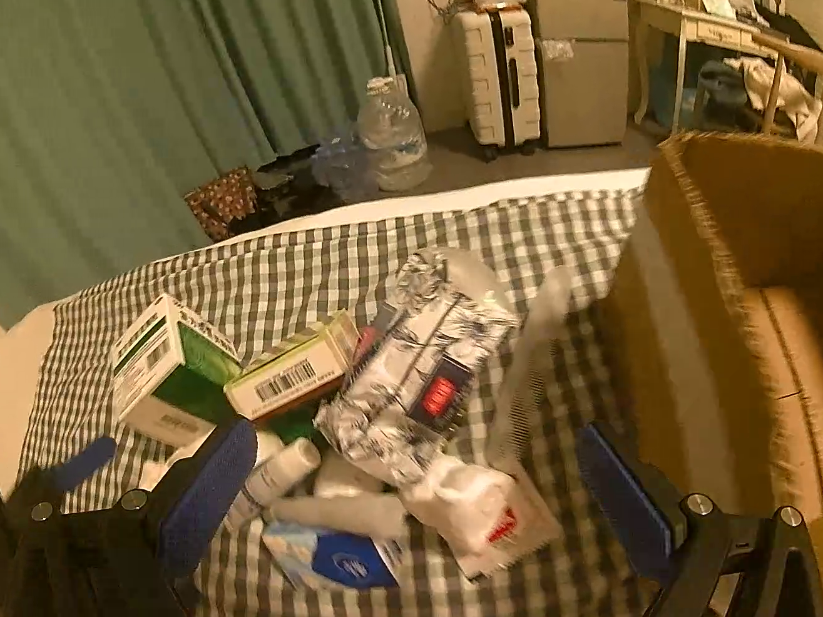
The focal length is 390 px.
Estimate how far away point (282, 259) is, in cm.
35.8
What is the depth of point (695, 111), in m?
1.178
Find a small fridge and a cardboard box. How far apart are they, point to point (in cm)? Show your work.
Small fridge: pixel (580, 10), depth ≈ 101.6 cm
Cardboard box: pixel (305, 363), depth ≈ 20.0 cm
Difference across the image ≈ 129.6 cm
Depth difference = 101.6 − 20.0 = 81.6 cm
Straight-line distance = √(difference across the image² + depth difference²) = √(129.6² + 81.6²) = 153.1 cm
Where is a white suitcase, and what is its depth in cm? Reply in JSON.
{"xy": [493, 41], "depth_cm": 113.0}
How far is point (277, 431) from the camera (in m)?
0.221
